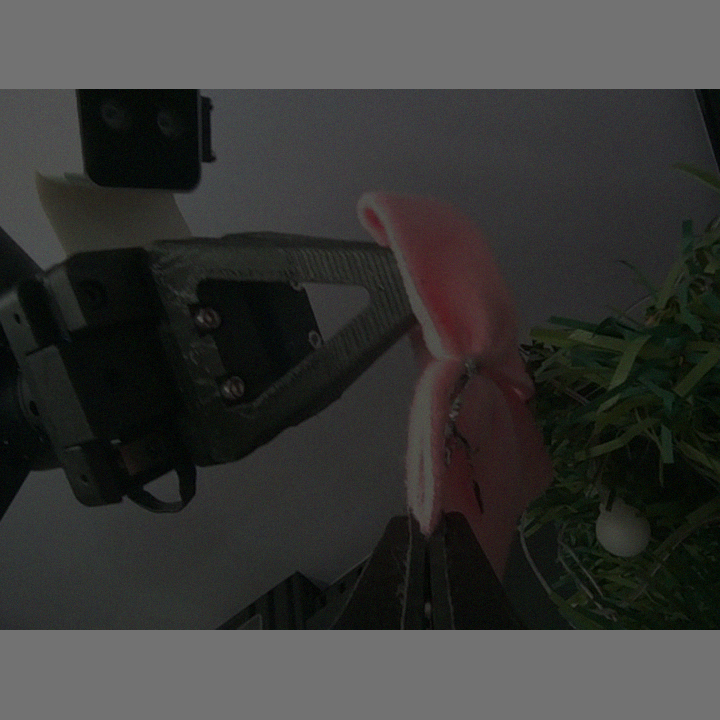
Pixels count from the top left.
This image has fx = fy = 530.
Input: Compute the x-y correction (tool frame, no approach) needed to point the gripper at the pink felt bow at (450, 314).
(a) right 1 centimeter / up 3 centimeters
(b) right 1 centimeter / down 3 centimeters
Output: (a)
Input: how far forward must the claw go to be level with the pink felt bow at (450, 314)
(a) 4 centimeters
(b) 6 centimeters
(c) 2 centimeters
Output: (a)
